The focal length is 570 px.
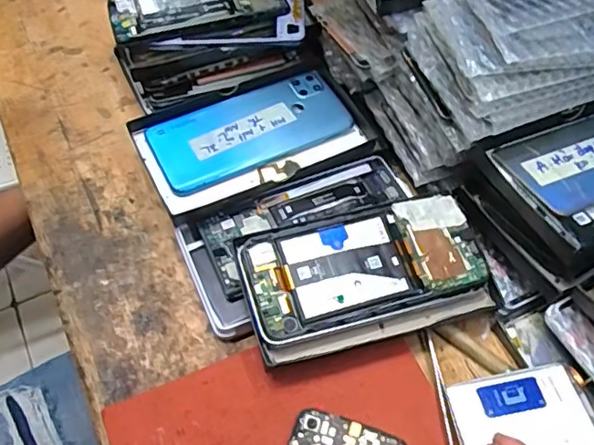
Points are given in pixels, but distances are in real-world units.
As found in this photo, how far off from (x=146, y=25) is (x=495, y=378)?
1.282 feet

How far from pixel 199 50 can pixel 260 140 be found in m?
0.11

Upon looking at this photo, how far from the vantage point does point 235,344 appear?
0.39m

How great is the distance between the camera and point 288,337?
367 millimetres

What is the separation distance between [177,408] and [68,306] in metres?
0.11

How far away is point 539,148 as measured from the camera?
1.304 ft

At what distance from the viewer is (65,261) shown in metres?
0.42

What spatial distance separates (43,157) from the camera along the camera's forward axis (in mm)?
461

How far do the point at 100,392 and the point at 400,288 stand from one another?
0.21m

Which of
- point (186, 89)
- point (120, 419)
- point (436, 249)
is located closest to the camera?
point (120, 419)

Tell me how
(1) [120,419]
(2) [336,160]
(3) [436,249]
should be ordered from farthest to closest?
(2) [336,160], (3) [436,249], (1) [120,419]

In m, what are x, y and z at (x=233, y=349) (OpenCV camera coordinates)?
(-0.044, 0.087, 0.388)

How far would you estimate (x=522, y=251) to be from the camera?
418 mm

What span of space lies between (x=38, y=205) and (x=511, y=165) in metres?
0.35

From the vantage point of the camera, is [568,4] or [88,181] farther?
[88,181]

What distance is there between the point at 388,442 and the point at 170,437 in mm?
135

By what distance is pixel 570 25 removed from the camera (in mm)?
361

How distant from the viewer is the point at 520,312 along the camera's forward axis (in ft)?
1.35

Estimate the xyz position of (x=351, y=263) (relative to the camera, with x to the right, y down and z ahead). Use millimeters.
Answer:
(37, 28, 390)

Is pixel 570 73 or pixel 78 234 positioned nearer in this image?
pixel 570 73

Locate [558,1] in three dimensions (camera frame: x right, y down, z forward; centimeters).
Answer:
(16.5, -13.9, 36.2)

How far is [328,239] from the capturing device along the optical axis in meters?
0.40

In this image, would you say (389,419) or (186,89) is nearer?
(389,419)
